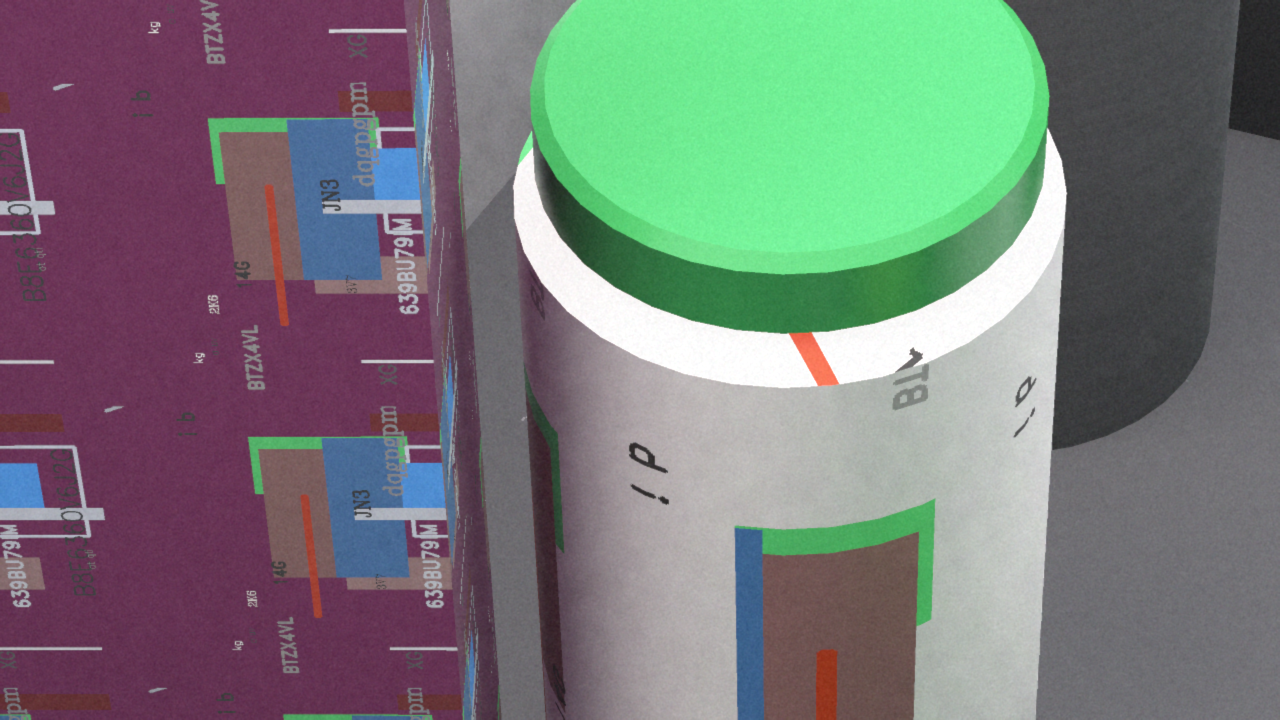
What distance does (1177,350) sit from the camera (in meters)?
0.766

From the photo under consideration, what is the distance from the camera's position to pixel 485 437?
2.525 feet

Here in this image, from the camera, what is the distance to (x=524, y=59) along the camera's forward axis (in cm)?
80.3

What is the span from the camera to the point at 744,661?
2.086 feet

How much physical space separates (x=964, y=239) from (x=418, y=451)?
3.05 inches

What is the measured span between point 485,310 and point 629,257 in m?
0.200

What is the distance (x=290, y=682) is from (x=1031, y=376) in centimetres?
11.2

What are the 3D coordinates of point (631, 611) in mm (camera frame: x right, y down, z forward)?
(-1, 36, 639)

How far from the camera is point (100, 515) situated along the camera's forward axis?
0.606m

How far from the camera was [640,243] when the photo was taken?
58.9 cm

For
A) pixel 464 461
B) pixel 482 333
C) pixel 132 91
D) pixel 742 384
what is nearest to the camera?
pixel 132 91

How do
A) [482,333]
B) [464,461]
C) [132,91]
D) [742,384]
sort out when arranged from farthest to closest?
[482,333]
[464,461]
[742,384]
[132,91]

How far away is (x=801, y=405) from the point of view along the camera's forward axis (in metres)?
0.598

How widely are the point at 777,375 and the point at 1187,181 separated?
0.161 meters

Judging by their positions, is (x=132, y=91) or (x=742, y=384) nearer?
(x=132, y=91)

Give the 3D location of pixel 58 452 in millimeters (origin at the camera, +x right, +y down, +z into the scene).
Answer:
(-77, 12, 597)

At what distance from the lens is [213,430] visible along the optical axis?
0.594 meters

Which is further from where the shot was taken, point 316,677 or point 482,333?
point 482,333

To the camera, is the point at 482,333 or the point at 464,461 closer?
the point at 464,461

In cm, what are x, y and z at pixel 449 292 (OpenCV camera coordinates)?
(-2.6, -0.9, 61.1)

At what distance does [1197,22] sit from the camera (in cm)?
71.0
